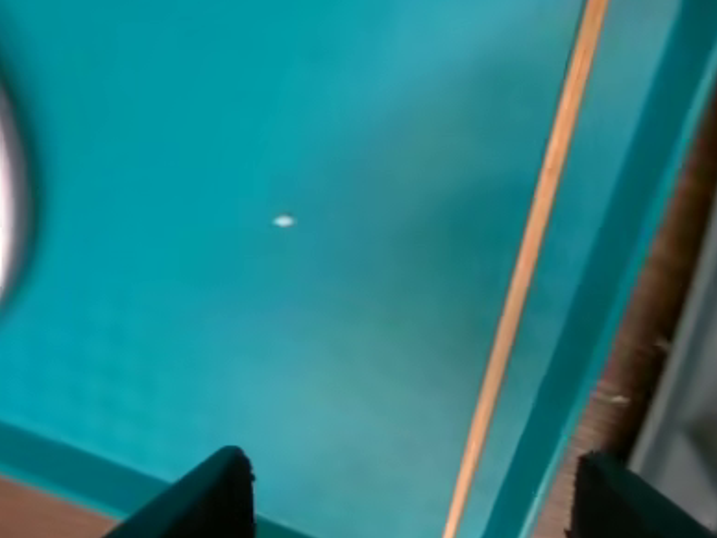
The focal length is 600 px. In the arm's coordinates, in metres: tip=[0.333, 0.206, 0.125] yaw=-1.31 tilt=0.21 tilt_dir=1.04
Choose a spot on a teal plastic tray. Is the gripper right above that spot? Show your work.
Teal plastic tray: pixel (257, 78)
Going straight down, the gripper lands at: (465, 260)
Error right in the image: about -0.076 m
Error up in the image: about 0.063 m
Image right, in the arm's axes = (cos(yaw), sin(yaw)) = (cos(-1.31), sin(-1.31)) = (0.258, -0.966)
Image up, in the arm's axes = (-sin(yaw), cos(yaw)) = (0.966, 0.258)
Move = error right * image right + error up * image up = -0.076 * (0.258, -0.966) + 0.063 * (0.966, 0.258) = (0.041, 0.090) m
Goal = tip + move = (0.333, 0.206) + (0.041, 0.090) = (0.374, 0.296) m
Length of the move = sqrt(0.041^2 + 0.090^2) = 0.099 m
Lined up (within 0.02 m)? 0.099 >= 0.02, so no
